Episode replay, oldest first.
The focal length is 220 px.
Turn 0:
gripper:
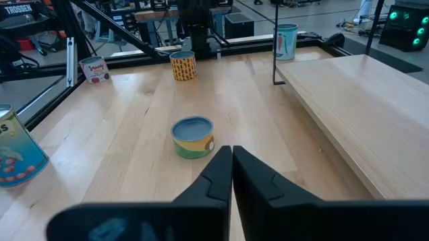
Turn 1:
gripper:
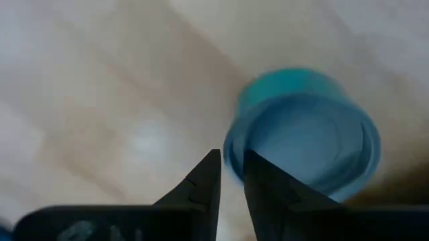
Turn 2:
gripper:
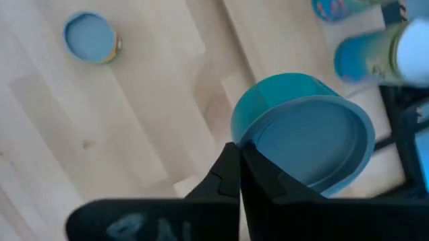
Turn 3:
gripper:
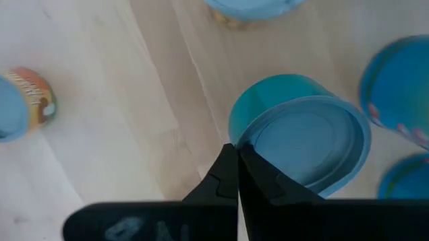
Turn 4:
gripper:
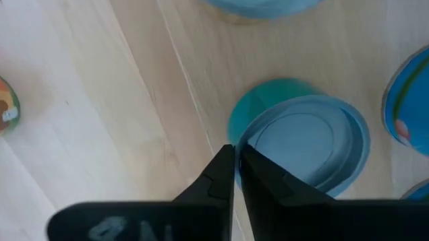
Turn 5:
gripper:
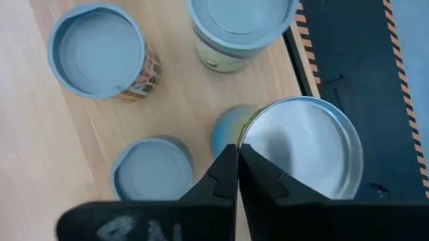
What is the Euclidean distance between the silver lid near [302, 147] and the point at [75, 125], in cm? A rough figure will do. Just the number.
24
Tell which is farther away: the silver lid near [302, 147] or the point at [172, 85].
point at [172, 85]
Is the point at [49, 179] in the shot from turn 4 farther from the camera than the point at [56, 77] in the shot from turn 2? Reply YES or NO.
NO
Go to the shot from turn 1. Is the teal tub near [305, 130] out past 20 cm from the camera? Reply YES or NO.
NO
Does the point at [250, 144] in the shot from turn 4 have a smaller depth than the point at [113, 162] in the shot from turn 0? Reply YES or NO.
YES
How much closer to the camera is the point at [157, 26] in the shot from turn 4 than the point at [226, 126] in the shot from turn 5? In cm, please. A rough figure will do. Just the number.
3
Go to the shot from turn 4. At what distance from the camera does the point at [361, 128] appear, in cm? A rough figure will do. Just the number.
11
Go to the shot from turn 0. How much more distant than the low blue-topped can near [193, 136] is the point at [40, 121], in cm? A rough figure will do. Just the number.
14
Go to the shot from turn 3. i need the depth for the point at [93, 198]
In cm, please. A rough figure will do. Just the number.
25
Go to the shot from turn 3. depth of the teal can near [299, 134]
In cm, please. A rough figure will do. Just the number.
12
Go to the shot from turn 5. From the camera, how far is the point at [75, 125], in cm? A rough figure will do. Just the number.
24
